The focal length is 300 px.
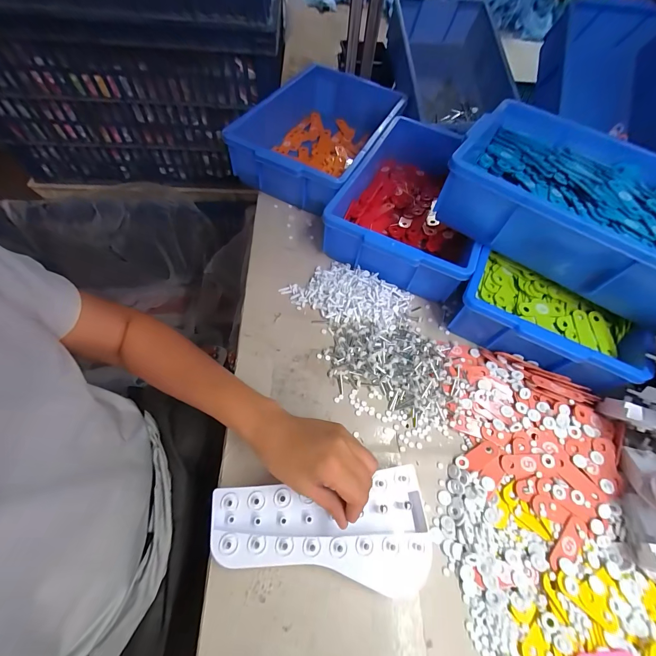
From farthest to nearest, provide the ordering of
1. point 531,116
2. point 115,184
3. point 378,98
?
1. point 115,184
2. point 378,98
3. point 531,116

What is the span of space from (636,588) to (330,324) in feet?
1.536

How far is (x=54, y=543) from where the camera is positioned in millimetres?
256

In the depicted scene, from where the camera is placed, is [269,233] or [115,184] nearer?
[269,233]

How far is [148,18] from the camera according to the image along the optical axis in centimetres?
68.1

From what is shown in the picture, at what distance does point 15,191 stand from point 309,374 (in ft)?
4.012

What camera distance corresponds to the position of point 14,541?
0.223 metres

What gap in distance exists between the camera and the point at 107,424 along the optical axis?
33.4cm

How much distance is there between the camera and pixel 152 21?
683mm

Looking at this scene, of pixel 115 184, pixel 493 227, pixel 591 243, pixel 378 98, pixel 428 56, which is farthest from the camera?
pixel 115 184

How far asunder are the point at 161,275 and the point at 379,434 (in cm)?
108.1

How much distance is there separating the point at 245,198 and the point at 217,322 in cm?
49.9

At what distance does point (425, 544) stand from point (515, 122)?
64.9 centimetres

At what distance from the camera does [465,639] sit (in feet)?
1.035

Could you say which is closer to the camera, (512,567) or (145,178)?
(512,567)

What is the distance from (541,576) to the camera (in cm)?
33.3

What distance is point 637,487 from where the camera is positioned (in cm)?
36.2

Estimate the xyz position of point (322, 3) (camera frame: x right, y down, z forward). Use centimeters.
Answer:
(-2.4, -137.0, 128.7)

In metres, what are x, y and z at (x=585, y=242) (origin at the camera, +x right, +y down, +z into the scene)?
(0.325, -0.108, 0.385)

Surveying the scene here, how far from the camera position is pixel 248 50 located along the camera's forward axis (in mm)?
729

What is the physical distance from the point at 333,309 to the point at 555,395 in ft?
1.114

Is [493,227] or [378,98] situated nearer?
[493,227]

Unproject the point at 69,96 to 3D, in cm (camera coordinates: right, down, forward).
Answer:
(-67.7, -60.6, 79.8)
